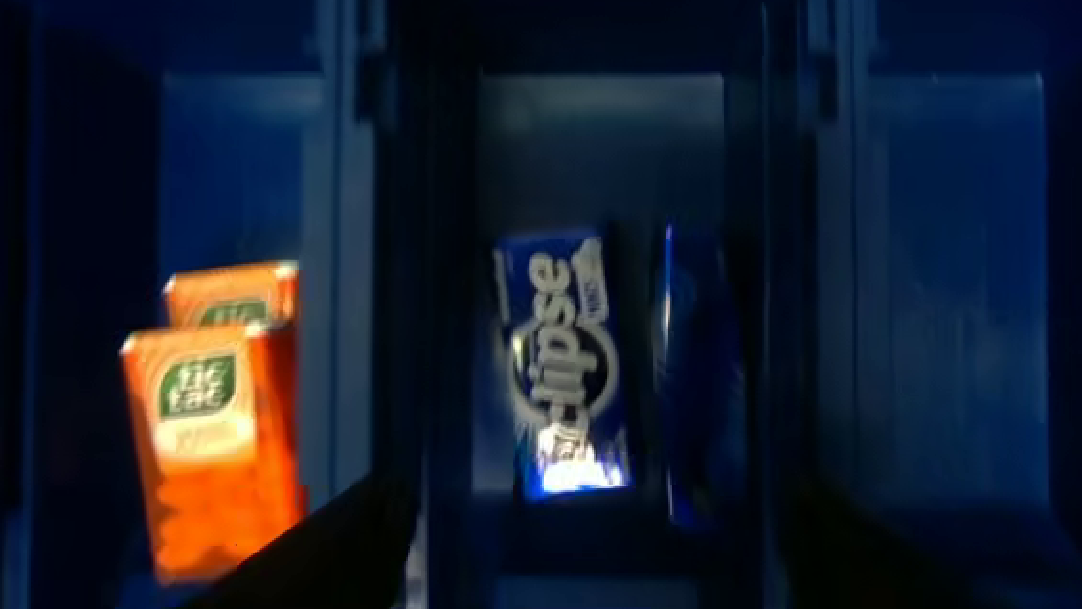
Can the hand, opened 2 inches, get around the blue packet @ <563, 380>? Yep
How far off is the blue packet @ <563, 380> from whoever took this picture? About 6.8 inches
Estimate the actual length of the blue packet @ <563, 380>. About 2.8 inches
